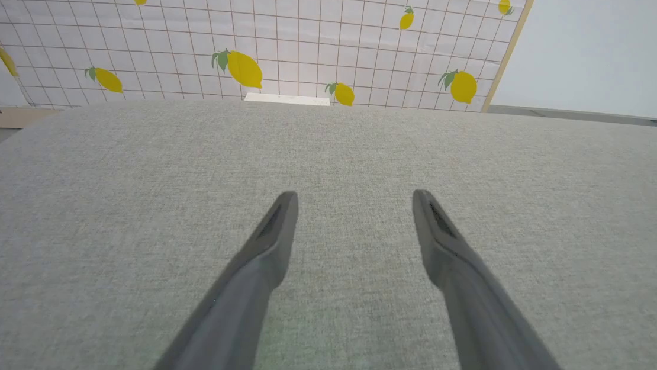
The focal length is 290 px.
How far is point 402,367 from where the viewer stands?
0.112 m

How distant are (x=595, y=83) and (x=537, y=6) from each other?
43.9cm

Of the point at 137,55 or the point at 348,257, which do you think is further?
the point at 137,55

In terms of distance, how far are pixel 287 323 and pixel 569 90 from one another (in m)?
1.342

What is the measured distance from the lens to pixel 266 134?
24.3 centimetres

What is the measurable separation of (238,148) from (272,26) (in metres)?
0.578

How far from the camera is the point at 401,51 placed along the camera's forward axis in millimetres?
729

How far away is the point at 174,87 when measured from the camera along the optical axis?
2.532 ft

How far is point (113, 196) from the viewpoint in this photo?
180 mm

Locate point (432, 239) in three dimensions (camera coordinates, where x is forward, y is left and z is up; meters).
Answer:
(0.097, -0.035, -0.018)

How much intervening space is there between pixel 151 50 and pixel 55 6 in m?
0.207

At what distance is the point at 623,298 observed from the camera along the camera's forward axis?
0.136 meters

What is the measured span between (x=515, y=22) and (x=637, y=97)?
0.842 metres

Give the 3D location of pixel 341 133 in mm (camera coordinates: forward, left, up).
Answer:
(251, -12, 45)

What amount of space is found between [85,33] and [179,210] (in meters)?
0.784

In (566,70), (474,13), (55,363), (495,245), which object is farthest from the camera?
(566,70)

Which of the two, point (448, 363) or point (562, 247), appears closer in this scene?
point (448, 363)

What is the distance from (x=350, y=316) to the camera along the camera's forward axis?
0.417ft

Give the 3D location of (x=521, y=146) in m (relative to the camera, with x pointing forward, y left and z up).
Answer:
(0.251, -0.174, 0.035)

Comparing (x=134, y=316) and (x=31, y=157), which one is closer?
(x=134, y=316)

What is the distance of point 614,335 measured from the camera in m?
0.122

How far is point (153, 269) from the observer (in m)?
0.142

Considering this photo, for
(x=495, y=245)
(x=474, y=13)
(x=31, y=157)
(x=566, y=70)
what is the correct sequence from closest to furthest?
(x=495, y=245) → (x=31, y=157) → (x=474, y=13) → (x=566, y=70)
